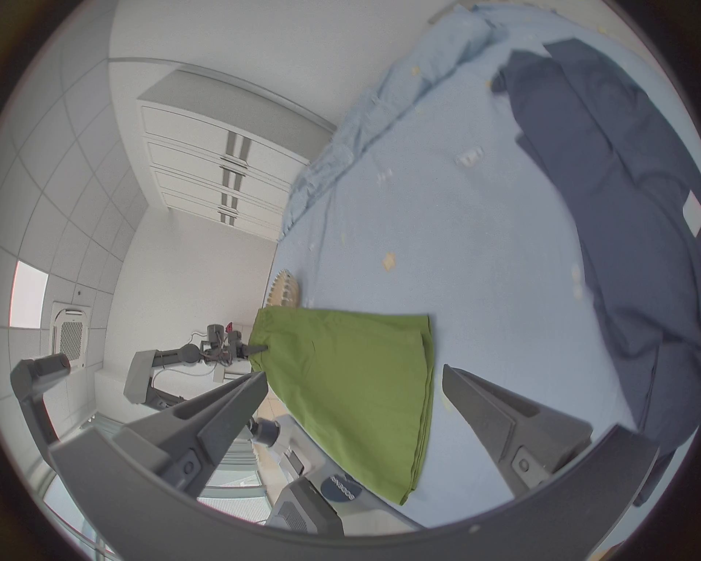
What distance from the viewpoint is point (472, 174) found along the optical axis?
0.239 m

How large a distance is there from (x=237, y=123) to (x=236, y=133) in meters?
0.077

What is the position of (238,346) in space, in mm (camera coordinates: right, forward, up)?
(-318, 483, -188)

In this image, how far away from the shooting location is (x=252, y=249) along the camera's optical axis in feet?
10.346

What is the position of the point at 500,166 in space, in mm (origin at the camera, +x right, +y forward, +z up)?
(217, 199, 165)

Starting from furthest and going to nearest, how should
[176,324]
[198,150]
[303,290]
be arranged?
[176,324], [198,150], [303,290]

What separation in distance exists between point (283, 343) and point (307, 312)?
4.20 inches

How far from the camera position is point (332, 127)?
1.406 meters

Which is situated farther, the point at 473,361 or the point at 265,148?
the point at 265,148

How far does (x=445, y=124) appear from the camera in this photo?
0.981 feet

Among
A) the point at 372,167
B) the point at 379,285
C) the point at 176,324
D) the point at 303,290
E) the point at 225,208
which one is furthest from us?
the point at 176,324

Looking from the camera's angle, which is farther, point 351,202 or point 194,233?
point 194,233

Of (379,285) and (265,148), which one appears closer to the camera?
(379,285)

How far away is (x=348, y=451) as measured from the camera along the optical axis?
0.255m

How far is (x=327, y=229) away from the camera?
652 mm

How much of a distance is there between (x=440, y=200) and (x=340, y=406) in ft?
1.351

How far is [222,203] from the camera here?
1793 mm

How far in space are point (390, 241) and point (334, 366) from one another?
27.9 cm

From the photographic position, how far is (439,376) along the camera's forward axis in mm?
213

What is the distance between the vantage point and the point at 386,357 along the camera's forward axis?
288 mm

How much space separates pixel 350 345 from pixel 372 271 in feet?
0.509

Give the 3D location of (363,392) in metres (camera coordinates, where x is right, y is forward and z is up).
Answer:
(0.024, 0.294, -0.188)

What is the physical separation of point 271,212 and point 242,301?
1.941 m
